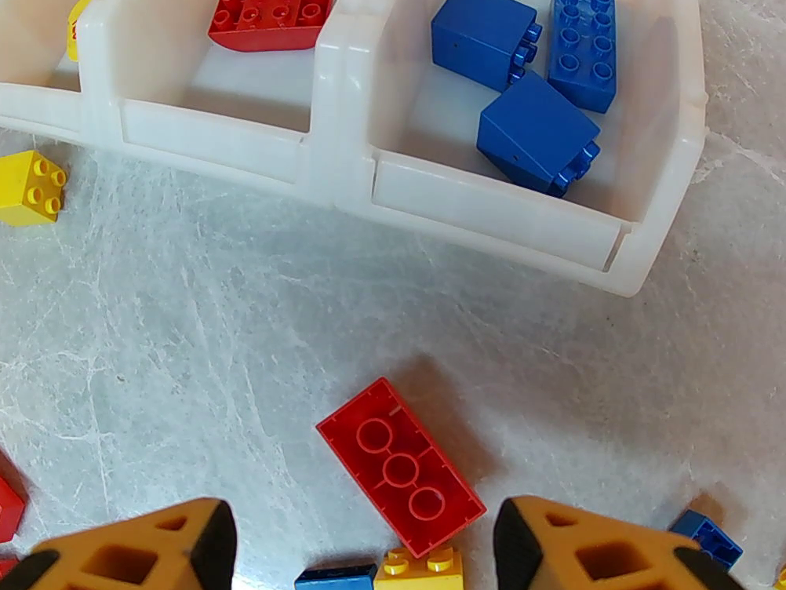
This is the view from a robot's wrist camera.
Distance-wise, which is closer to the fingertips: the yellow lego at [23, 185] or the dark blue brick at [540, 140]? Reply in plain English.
It's the dark blue brick.
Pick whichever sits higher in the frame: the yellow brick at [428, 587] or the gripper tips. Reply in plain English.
In the frame, the gripper tips appear higher than the yellow brick at [428, 587].
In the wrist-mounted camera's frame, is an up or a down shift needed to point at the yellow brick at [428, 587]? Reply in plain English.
Nudge it down.
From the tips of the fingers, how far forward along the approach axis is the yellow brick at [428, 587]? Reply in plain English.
2.5 cm forward.
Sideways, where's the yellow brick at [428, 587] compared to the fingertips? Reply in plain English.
For the yellow brick at [428, 587]: 2.5 cm to the right.
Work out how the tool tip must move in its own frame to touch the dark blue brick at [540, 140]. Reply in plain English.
Measured from the fingertips in the tool frame, the dark blue brick at [540, 140] lies 7.0 cm to the right, 3.4 cm up and 12.9 cm forward.
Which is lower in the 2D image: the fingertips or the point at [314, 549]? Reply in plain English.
In the 2D image, the point at [314, 549] appears lower than the fingertips.
